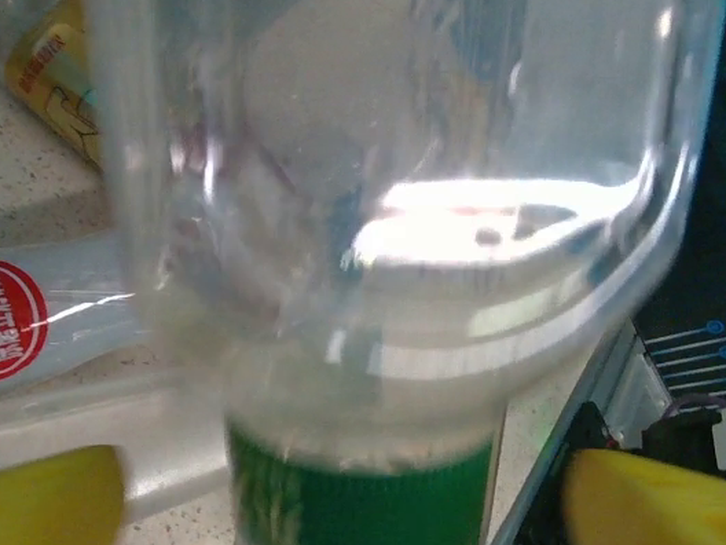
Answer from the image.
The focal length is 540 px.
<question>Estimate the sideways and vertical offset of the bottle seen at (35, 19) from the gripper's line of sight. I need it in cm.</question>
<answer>Left by 13.9 centimetres, up by 6.9 centimetres.</answer>
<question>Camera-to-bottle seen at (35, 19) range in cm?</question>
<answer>23.3 centimetres.</answer>
